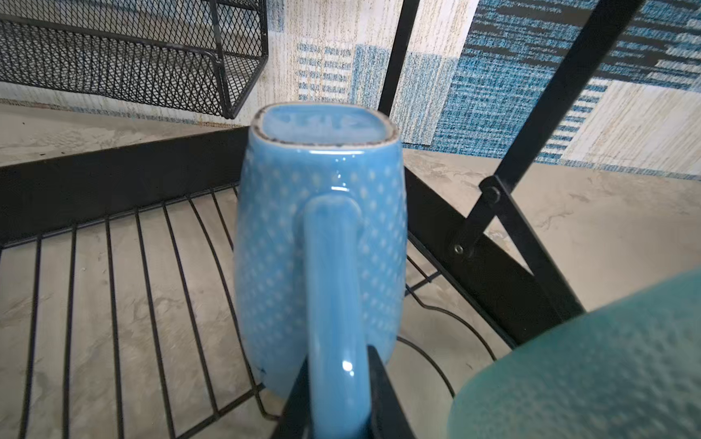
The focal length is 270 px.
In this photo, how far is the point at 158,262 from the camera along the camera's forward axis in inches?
7.02

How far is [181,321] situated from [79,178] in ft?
0.36

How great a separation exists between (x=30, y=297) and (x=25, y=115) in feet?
0.90

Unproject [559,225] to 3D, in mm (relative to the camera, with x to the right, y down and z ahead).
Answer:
(216, 6, 286)

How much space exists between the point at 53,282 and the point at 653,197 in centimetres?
60.4

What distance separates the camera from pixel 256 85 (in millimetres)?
336

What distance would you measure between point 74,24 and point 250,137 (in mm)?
373

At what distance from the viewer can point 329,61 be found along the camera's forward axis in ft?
1.06

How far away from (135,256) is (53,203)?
0.189 feet

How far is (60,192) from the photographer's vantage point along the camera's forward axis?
16.8 cm

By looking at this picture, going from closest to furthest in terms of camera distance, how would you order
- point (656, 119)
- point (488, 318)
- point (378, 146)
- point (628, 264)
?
1. point (378, 146)
2. point (488, 318)
3. point (628, 264)
4. point (656, 119)

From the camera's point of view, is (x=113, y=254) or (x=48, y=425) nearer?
(x=48, y=425)

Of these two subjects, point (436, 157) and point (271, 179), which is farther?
point (436, 157)

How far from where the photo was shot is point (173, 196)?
212 mm

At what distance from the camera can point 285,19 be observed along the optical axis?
0.29m

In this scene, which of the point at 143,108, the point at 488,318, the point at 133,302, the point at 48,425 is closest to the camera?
the point at 48,425

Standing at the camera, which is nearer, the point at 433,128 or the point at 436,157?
the point at 436,157

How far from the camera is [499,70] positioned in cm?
33.5

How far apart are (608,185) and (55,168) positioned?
558mm

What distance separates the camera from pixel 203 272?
0.18m

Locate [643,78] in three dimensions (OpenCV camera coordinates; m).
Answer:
(0.373, -0.169, 0.348)

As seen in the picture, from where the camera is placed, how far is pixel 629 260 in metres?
0.27

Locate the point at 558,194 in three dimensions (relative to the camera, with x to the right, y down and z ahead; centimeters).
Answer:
(24.6, -2.8, 32.7)
